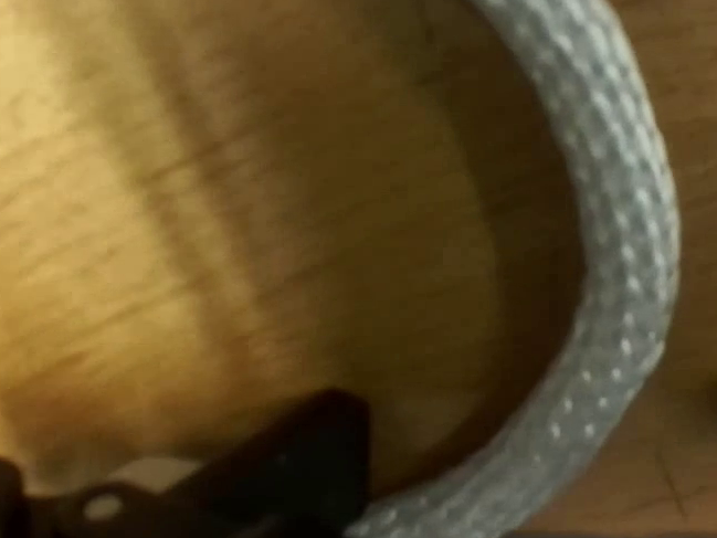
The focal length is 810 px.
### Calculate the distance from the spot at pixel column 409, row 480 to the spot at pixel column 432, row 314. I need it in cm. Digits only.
3.2

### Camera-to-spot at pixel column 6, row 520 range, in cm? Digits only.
9.6

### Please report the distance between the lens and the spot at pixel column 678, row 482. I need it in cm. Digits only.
14.4

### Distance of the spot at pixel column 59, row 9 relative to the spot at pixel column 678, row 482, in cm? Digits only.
12.6

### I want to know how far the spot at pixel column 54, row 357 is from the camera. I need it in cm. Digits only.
12.4

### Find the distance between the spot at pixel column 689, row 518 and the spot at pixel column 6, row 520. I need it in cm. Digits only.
11.5

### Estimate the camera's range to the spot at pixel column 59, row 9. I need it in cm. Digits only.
10.5

